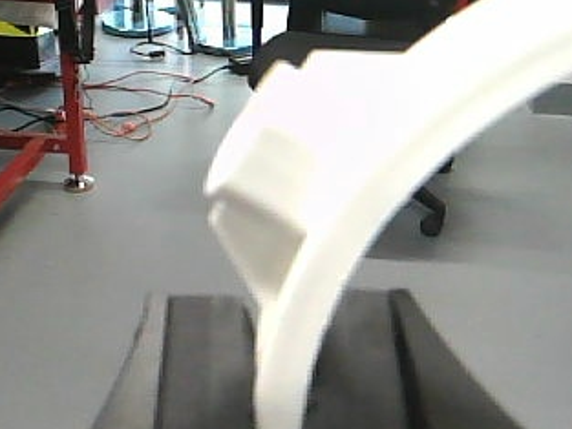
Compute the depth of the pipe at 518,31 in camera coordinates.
Approx. 8.4 cm
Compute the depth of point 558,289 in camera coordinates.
Approx. 217.6 cm
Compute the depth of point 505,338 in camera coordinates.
Approx. 200.4 cm
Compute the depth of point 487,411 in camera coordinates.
Approx. 8.5 cm
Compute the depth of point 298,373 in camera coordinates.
Approx. 8.6 cm
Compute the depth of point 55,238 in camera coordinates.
Approx. 231.6 cm
